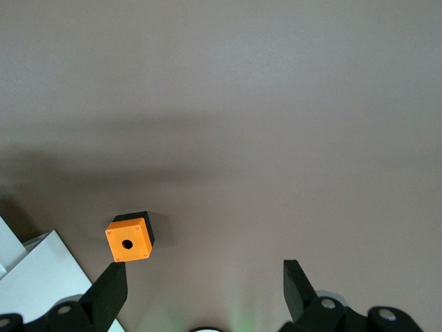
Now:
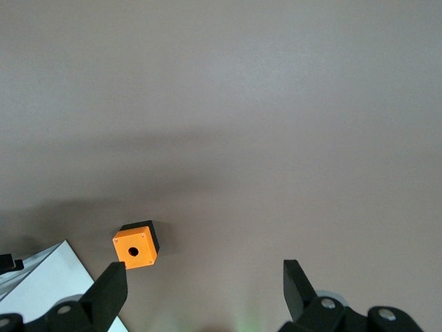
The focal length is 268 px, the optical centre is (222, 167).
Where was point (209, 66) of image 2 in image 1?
[214, 47]
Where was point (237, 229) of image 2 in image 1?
[237, 223]
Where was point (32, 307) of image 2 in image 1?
[19, 302]
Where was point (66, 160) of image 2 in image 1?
[55, 145]
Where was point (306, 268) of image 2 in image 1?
[306, 263]
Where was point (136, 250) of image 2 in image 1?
[130, 242]
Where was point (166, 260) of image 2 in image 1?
[161, 253]
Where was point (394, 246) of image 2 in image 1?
[395, 244]
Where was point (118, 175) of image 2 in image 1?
[112, 162]
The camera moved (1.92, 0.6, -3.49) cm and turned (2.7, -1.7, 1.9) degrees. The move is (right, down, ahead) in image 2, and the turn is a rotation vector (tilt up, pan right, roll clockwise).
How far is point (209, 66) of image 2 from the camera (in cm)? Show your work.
Same point in image 1: (214, 47)
Lens distortion: small
With the camera's turn undone = (214, 47) rotated by (-2.7, 1.7, -1.9) degrees = (218, 62)
Parallax in x = 218 - 209 = 9 px, too small to triangulate
Depth ≈ 53.9 cm
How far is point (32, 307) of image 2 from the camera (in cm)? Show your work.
Same point in image 1: (19, 302)
Lens distortion: small
With the camera's turn undone = (19, 302) rotated by (-2.7, 1.7, -1.9) degrees = (31, 322)
Parallax in y = 322 - 307 = 15 px
Pixels from centre = 322 - 167 = 155 px
Depth = (focal length · move down - pixels from centre · move ahead) / parallax = (268 · 0.6 - 155 · (-3.49)) / 15 = (160.8 - (-540.95)) / 15 = 701.75 / 15 = 46.8 cm
